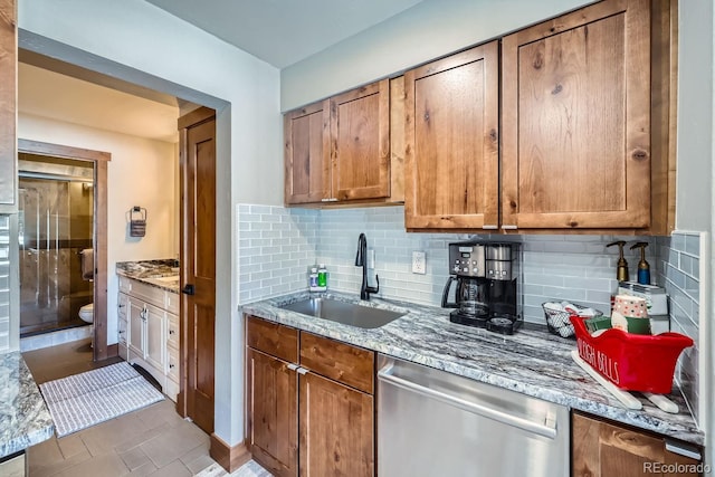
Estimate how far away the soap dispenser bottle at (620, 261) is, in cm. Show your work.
Endpoints: (615, 240), (619, 282)
Actual size ≈ 17.2 cm
Size in the image = √((619 − 615)² + (282 − 240)²) = 42 px
Focal length ≈ 320 px
Depth = focal length × actual size / size in the image = 320 × 17.2 / 42 = 131.0 cm
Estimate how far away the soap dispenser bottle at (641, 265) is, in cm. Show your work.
Endpoints: (639, 241), (642, 284)
Actual size ≈ 16.8 cm
Size in the image = √((642 − 639)² + (284 − 241)²) = 43 px
Depth = focal length × actual size / size in the image = 320 × 16.8 / 43 = 125.0 cm
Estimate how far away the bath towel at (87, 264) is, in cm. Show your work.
Endpoints: (86, 248), (87, 280)
Actual size ≈ 37.3 cm
Size in the image = √((87 − 86)² + (280 − 248)²) = 32 px
Depth = focal length × actual size / size in the image = 320 × 37.3 / 32 = 373.0 cm
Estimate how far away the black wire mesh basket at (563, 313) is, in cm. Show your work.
Endpoints: (544, 302), (595, 316)
Actual size ≈ 22.6 cm
Size in the image = √((595 − 544)² + (316 − 302)²) = 53 px
Depth = focal length × actual size / size in the image = 320 × 22.6 / 53 = 136.5 cm
